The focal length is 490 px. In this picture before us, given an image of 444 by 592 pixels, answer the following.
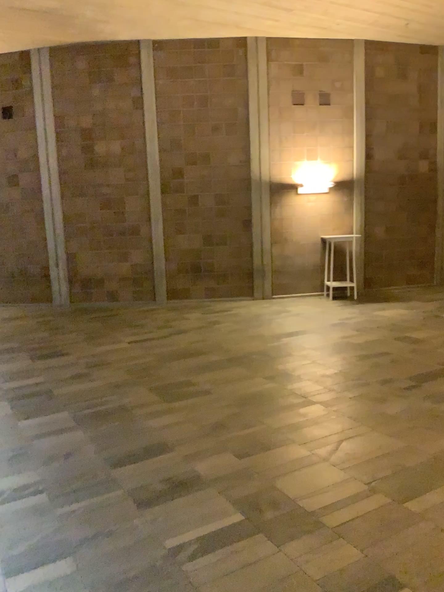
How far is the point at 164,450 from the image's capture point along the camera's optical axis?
11.0 ft

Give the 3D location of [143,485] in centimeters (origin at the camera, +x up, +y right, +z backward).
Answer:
(-116, -46, -293)

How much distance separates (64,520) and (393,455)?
2025 millimetres

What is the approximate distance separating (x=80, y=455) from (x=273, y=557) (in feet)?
5.22

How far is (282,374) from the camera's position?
16.0ft

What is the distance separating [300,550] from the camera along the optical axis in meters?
2.32

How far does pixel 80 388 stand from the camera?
4.66m

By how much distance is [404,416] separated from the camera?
149 inches

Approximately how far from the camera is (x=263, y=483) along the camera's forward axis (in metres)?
2.90

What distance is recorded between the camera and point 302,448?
130 inches

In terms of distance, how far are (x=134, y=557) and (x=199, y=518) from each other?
41cm

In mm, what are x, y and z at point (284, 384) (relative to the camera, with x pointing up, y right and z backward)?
(-881, 592, -4613)

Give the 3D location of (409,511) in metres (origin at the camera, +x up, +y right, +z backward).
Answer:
(-1.16, 0.98, -2.58)

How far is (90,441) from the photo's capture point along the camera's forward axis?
3.54 meters

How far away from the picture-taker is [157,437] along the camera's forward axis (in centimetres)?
357
